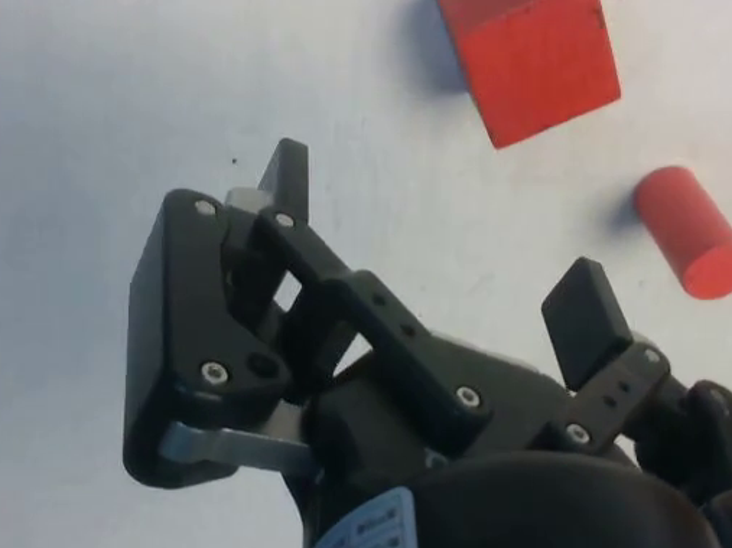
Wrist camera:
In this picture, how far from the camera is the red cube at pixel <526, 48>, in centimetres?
approximately 30.5 centimetres

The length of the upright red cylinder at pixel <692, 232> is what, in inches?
approximately 2.6 inches

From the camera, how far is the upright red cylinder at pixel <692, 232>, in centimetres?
approximately 37.0 centimetres

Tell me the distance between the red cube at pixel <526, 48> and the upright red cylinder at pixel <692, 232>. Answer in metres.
approximately 0.120 metres

